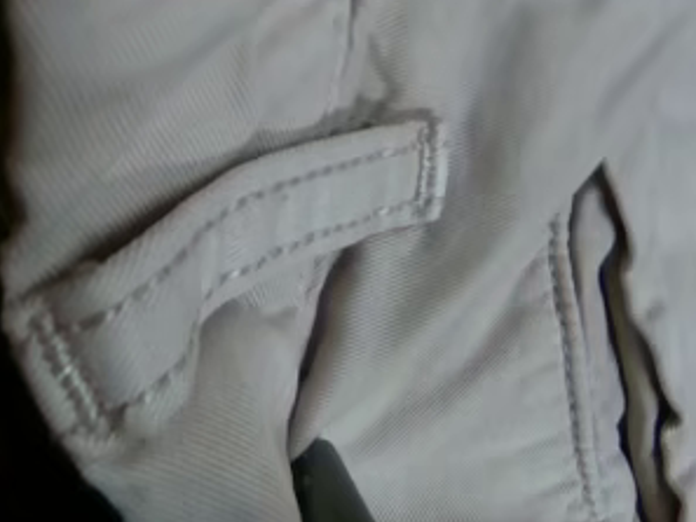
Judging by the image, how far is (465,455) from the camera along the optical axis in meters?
0.140

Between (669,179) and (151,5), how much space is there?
149mm

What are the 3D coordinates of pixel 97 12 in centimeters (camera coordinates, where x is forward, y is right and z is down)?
(7.5, -2.6, -2.6)

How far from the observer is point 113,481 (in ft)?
0.221

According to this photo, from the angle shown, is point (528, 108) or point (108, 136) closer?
point (108, 136)

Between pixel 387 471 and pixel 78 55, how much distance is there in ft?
0.269

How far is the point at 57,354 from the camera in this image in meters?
0.065

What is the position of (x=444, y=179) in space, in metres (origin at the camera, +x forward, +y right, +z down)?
(0.132, 0.016, -0.014)

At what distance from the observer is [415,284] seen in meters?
0.130

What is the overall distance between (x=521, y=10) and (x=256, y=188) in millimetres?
80

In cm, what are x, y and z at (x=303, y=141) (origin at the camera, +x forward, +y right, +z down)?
(10.3, -0.6, -1.6)

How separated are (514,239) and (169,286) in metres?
0.088

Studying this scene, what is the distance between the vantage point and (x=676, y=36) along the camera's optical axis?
19.3 centimetres

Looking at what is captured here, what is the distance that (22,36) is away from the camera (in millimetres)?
70

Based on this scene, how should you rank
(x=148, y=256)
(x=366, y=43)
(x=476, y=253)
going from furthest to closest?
1. (x=476, y=253)
2. (x=366, y=43)
3. (x=148, y=256)

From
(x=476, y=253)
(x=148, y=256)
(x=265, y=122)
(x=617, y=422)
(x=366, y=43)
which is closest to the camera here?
(x=148, y=256)

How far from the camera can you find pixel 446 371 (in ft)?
0.447

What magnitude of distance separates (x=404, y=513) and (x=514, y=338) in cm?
4.2

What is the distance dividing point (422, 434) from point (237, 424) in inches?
2.39

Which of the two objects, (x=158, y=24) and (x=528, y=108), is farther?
(x=528, y=108)

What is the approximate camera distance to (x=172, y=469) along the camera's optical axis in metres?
0.071

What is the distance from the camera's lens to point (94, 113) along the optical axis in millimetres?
76

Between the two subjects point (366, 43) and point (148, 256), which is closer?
point (148, 256)
